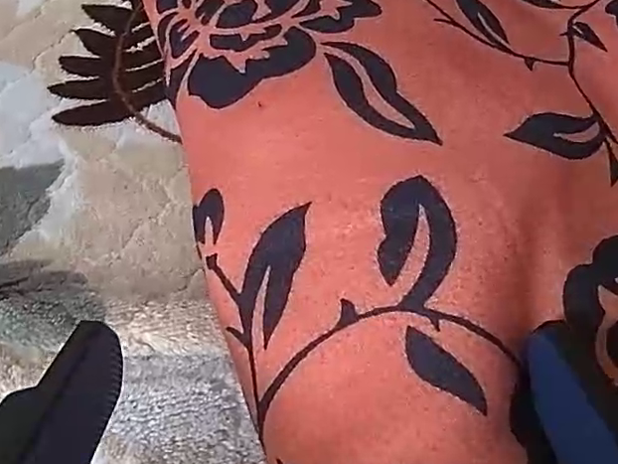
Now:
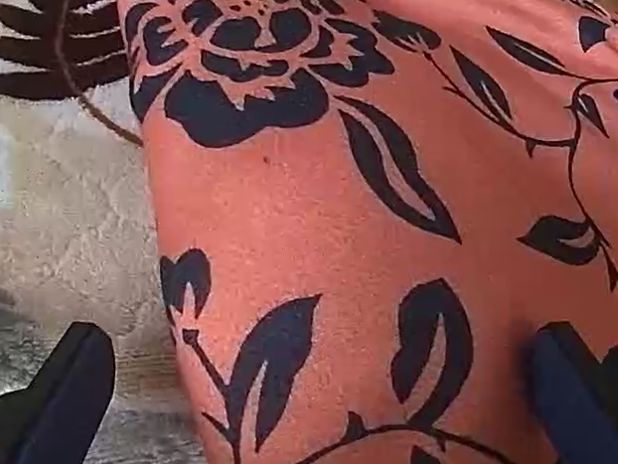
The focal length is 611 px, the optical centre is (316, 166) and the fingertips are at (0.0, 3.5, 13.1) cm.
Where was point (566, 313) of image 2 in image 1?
[561, 200]
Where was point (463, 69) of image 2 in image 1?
[460, 2]
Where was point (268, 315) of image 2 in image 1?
[269, 228]
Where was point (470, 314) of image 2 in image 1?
[451, 204]
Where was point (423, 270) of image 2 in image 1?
[402, 170]
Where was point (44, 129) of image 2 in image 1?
[108, 146]
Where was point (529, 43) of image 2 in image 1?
out of view
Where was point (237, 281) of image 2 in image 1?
[244, 206]
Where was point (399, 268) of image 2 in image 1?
[379, 171]
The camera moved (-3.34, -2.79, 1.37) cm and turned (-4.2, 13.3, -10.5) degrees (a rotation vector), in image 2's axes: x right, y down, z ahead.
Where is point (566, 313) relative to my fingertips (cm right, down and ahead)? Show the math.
In image 1: (561, 200)
Lens distortion: noticeable, but triangulation still works here
Corrected for the turn = (561, 200) rotated by (4.2, -13.3, 10.5) degrees = (403, 183)
Parallax in x = 403 − 566 = -163 px
Pixels from centre = 403 − 316 = 87 px
Depth = (focal length × move right − pixels from centre × move ahead) / parallax = (611 × (-3.34) − 87 × 1.37) / (-163) = (-2040.74 − 119.19) / (-163) = -2159.93 / (-163) = 13.3 cm
Right of the camera ≈ 5.9 cm
Down from the camera ≈ 3.5 cm
Offset = (right, down, depth) − fingertips = (5.9, 3.5, 13.3) − (0.0, 3.5, 13.1) = (5.9, 0.0, 0.2) cm
If I closed now, would that point be between the fingertips? no
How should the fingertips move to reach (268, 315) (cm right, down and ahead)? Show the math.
In image 1: (269, 228)
Lens distortion: small
Corrected for the turn = (269, 228) rotated by (4.2, -13.3, 10.5) degrees = (115, 162)
Parallax in x = 115 − 268 = -153 px
Pixels from centre = 115 − 316 = -201 px
Depth = (focal length × move right − pixels from centre × move ahead) / parallax = (611 × (-3.34) − (-201) × 1.37) / (-153) = (-2040.74 − (-275.37)) / (-153) = -1765.37 / (-153) = 11.5 cm
Right of the camera = (x − centre x) × depth / focal length = (268 − 316) × 11.5 / 611 = -0.9 cm
Down from the camera = (y − centre y) × depth / focal length = (315 − 166) × 11.5 / 611 = 2.8 cm
Offset = (right, down, depth) − fingertips = (-0.9, 2.8, 11.5) − (0.0, 3.5, 13.1) = (-0.9, -0.7, -1.6) cm
If I closed now, would that point be between the fingertips? yes
